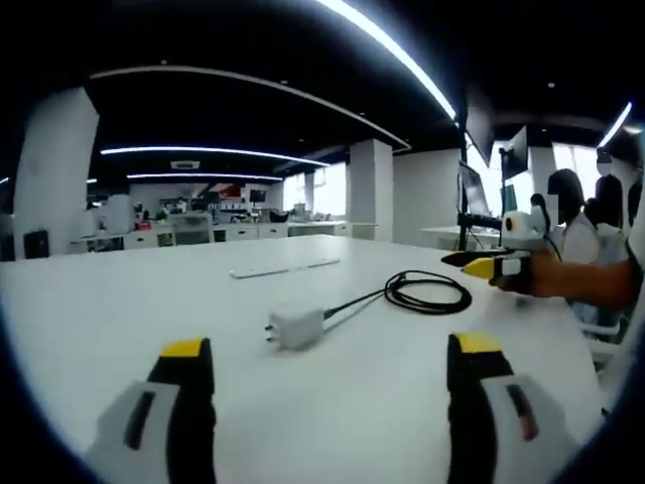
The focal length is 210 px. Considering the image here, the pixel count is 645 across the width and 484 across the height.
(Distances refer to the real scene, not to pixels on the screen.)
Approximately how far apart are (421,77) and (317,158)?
13.759 ft

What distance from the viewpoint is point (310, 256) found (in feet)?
2.065

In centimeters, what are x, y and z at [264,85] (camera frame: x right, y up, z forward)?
(-91.1, 227.2, 239.4)

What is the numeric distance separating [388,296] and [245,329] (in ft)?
0.681

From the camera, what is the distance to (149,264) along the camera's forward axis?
0.442 meters

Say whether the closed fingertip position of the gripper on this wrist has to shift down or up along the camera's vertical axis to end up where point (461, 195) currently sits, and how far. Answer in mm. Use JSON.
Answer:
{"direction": "up", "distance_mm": 262}

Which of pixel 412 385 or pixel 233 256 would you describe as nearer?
pixel 412 385

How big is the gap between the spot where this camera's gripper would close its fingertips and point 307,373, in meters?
0.070

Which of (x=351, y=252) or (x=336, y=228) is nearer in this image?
(x=351, y=252)

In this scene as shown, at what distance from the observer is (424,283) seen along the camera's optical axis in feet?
1.246

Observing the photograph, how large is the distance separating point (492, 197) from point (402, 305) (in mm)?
4647

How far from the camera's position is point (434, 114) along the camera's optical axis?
3.078 metres

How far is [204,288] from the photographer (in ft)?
1.083

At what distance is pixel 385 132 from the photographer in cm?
397.4

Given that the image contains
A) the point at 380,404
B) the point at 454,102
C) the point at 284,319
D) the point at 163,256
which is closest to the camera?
the point at 380,404

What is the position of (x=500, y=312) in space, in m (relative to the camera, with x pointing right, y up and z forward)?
(0.258, -0.106, 0.223)

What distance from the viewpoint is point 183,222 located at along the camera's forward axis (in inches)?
65.60

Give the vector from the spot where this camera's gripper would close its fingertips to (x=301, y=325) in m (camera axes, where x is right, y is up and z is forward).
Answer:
(-0.021, -0.030, 0.066)

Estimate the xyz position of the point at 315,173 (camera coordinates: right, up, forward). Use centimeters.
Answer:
(-32.9, 201.6, 619.3)

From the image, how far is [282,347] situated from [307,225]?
3.054 m

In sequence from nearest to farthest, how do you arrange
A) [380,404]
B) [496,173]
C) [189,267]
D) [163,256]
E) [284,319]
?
1. [380,404]
2. [284,319]
3. [189,267]
4. [163,256]
5. [496,173]

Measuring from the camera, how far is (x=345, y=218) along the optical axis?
5551mm

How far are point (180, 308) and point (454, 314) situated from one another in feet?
1.286

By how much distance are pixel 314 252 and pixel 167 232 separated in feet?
6.271

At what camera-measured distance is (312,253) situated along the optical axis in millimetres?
671

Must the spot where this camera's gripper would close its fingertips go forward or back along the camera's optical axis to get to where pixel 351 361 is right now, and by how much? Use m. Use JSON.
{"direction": "forward", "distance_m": 0.047}
